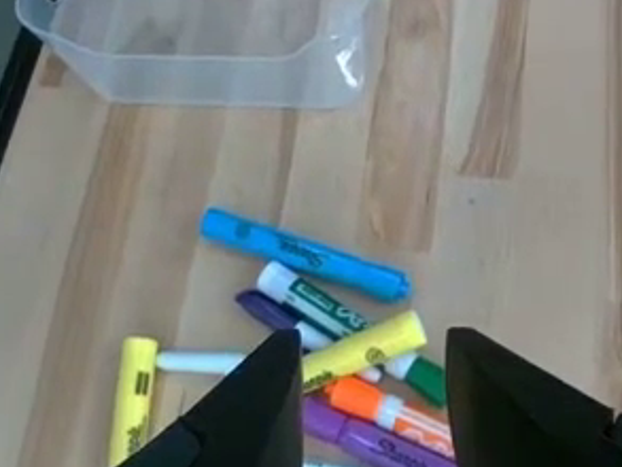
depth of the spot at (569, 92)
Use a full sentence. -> The camera sees the spot at (569, 92) at a depth of 40.3 centimeters.
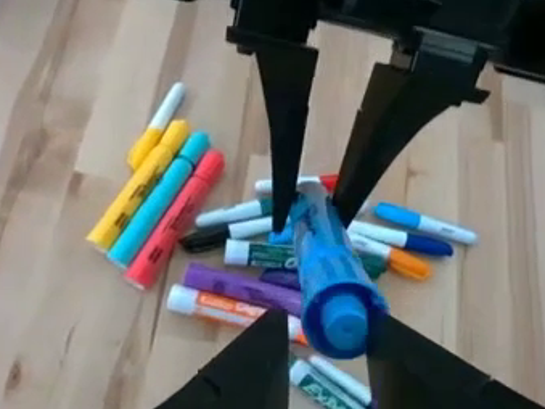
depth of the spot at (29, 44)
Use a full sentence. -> The camera sees the spot at (29, 44) at a depth of 44.3 centimeters.
